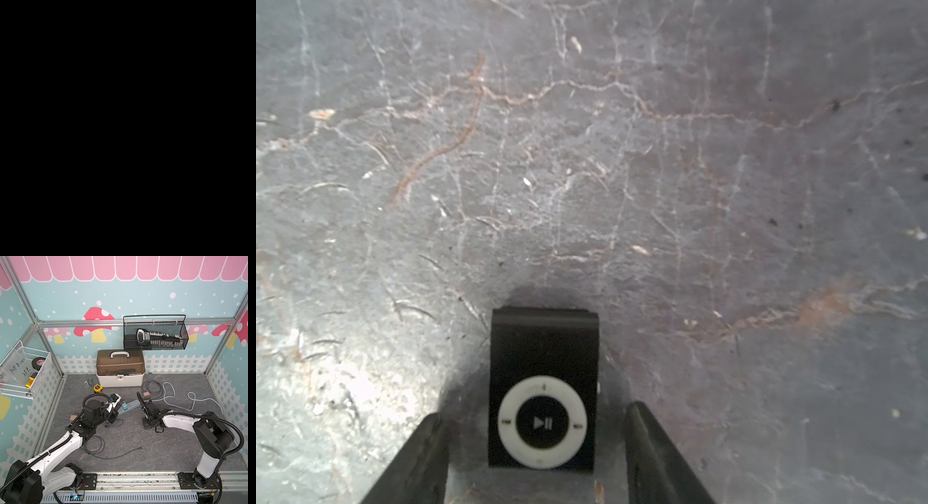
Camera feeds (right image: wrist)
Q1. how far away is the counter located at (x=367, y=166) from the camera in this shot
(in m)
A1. About 0.085m.

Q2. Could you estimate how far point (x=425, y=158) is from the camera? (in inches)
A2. About 3.5in from the camera.

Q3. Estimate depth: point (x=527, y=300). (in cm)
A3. I'd estimate 9.5cm.

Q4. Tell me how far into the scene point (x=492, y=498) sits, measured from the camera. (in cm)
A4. Roughly 9.6cm from the viewpoint.

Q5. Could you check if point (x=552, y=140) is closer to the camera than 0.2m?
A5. yes

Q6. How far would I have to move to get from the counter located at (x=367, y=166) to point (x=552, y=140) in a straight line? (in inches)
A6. Around 2.1in.

